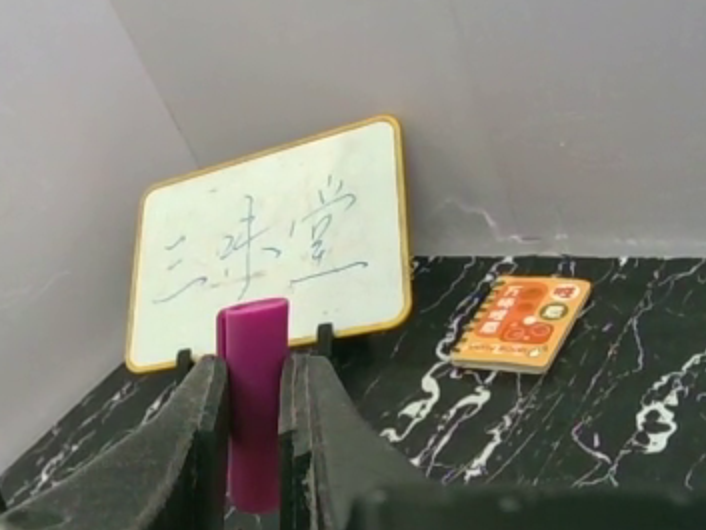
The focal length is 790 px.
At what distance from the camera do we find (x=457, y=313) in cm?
67.6

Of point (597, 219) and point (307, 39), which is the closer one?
point (597, 219)

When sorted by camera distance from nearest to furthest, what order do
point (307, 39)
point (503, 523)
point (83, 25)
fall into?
point (503, 523), point (307, 39), point (83, 25)

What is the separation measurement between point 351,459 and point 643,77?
563 mm

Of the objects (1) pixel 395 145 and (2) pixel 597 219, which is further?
(1) pixel 395 145

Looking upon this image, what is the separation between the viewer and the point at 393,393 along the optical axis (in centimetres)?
61.4

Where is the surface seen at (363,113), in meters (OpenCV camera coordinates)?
(0.009, -0.146, 0.762)

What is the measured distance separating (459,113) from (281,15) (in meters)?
0.197

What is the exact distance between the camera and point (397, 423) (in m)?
0.581

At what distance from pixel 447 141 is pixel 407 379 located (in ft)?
0.755

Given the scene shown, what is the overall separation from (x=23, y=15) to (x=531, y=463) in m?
0.655

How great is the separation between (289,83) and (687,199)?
387 millimetres

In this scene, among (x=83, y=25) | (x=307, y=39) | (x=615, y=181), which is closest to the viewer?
(x=615, y=181)

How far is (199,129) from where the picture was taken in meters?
0.911

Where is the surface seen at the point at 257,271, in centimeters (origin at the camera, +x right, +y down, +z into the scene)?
(-9.0, 0.6, 73.3)

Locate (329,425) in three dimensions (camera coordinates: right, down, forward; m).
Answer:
(-0.003, 0.021, 0.104)

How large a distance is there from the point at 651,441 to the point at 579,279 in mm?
196

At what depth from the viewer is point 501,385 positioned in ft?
1.886

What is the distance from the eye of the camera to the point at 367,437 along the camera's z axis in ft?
0.327

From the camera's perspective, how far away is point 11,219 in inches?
30.70

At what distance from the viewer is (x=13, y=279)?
0.782 metres

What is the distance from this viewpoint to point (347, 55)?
2.405 ft

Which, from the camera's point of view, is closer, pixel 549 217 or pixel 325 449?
pixel 325 449
